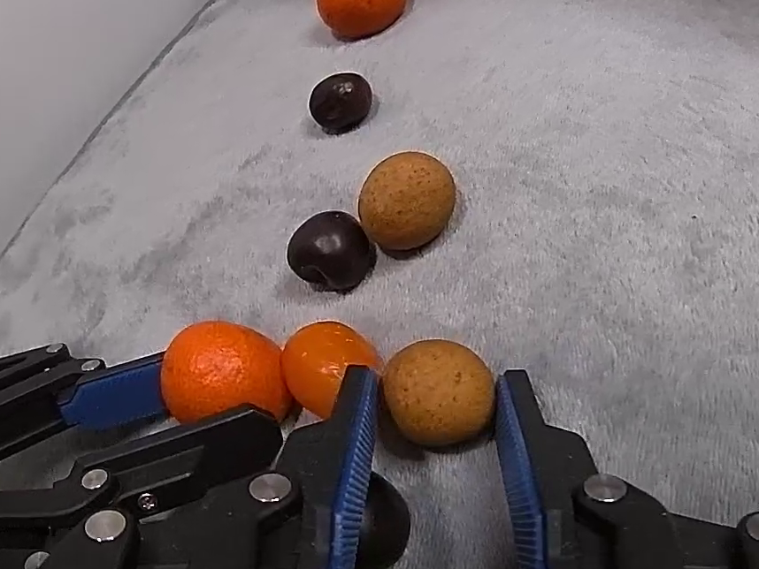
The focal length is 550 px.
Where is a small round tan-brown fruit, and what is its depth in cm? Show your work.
Position in the image: (437, 389)
Opposite edges: (438, 339), (438, 445)
Size in the image = 445 - 339 = 106 px
Actual size ≈ 2.4 cm
Distance = focal length × actual size / size in the image = 550 × 2.4 / 106 = 12.5 cm
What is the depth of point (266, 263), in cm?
18.1
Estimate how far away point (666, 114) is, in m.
0.15
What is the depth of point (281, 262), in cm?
17.8
